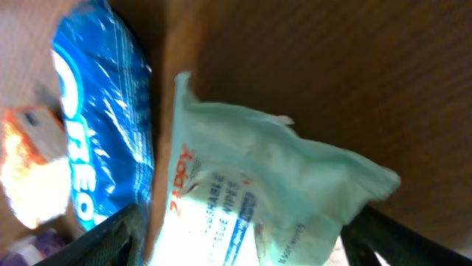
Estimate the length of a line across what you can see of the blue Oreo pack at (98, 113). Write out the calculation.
Real size ≈ 3.8 cm
Edge pixels: (64, 118), (149, 107)
Size in the image = √((149 - 64)² + (118 - 107)²) = 86 px
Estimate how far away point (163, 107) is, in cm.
12.2
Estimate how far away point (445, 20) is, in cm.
6.7
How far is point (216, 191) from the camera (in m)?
0.077
